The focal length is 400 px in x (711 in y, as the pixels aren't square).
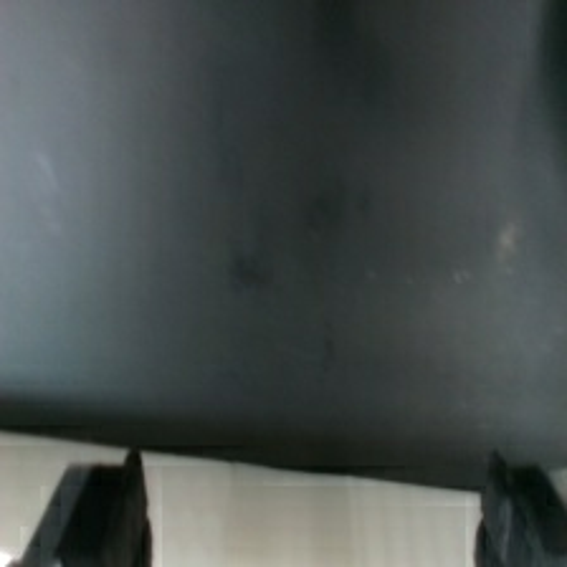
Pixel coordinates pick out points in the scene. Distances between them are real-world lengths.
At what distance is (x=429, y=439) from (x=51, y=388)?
155mm

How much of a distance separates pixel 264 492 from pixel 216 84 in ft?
0.34

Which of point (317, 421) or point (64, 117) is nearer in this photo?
point (64, 117)

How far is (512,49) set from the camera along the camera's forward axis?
105 mm

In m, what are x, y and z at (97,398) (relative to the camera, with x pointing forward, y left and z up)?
(0.165, 0.078, -0.028)

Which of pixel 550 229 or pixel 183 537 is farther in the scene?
pixel 183 537

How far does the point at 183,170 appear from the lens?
12.3 centimetres

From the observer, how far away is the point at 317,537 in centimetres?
16.5

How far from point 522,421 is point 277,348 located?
9.9cm

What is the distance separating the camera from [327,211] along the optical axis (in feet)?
0.41

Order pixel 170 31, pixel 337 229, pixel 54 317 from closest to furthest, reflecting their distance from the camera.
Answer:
pixel 170 31 → pixel 337 229 → pixel 54 317

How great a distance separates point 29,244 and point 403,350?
0.13 metres

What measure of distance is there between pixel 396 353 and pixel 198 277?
7.4 centimetres

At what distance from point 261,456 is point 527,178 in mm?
117

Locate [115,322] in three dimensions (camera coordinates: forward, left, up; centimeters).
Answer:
(14.9, 6.4, -0.9)

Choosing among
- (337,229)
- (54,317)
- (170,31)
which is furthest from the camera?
(54,317)

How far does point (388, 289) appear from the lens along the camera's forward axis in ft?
0.45

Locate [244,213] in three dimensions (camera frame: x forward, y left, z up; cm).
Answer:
(12.8, 1.4, 1.2)

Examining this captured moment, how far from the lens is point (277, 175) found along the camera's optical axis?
122mm

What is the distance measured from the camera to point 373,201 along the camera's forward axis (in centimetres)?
12.4

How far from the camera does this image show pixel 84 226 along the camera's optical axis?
0.13m

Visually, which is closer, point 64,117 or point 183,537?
point 64,117

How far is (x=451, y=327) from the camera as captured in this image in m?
0.14
